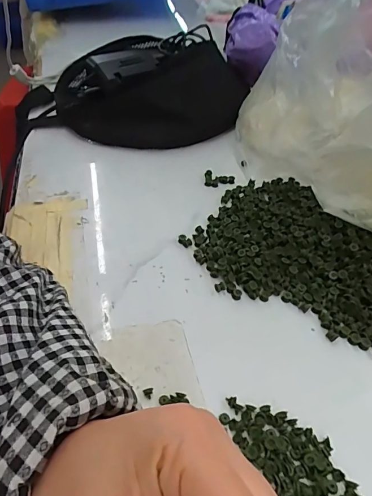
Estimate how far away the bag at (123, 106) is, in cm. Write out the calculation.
Edge pixels: (27, 93), (248, 91)
Actual size ≈ 30.2 cm
Apparent size = √((248 − 27)² + (93 − 91)²) = 221 px
Focal length ≈ 390 px
Distance from the camera = focal length × actual size ÷ apparent size = 390 × 30.2 ÷ 221 = 53.3 cm
